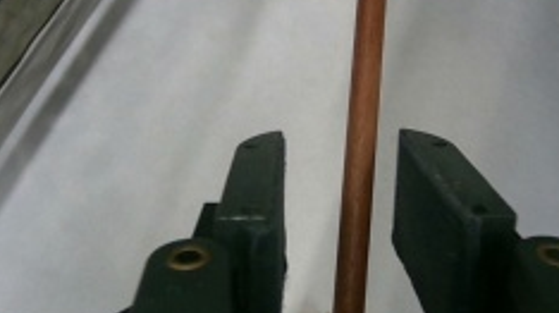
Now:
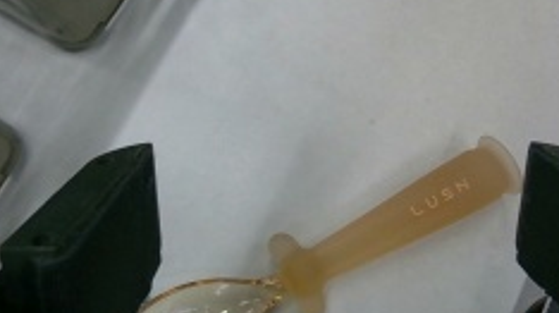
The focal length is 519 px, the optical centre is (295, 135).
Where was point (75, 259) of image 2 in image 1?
on the gripper
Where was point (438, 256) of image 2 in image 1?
out of view
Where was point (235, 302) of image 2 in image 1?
out of view
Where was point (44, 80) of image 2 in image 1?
out of view
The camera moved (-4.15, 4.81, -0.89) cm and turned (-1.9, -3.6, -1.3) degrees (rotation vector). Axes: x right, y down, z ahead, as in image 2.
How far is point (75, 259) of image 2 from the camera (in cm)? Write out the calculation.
In image 1: it moves with the camera, so can't triangulate
Estimated depth: about 6.7 cm
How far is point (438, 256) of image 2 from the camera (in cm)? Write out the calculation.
In image 1: out of view, so can't triangulate
Estimated depth: about 16.6 cm
